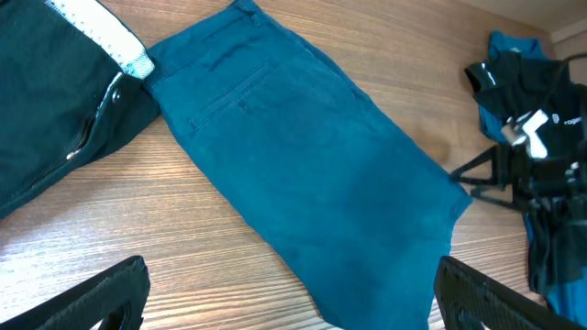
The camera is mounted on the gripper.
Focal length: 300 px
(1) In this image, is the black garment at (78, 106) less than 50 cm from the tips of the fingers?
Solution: yes
